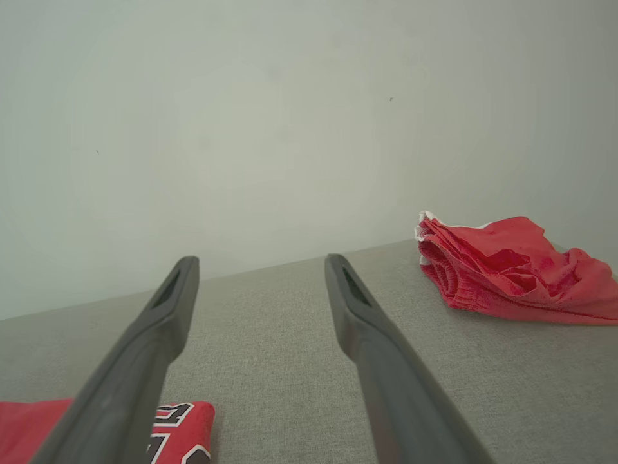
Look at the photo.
What is the true 3D distance from the point at (13, 316) to the point at (488, 185)?
45.2 in

Would you say the point at (512, 42) sits under 9.6 in away from the camera?
no

Is the point at (362, 26) more in the foreground than the point at (488, 368)?
no

What's the depth to the point at (488, 185)?
26.2 in

How far does the point at (458, 75) lie from the point of view of this shot?
23.8 in

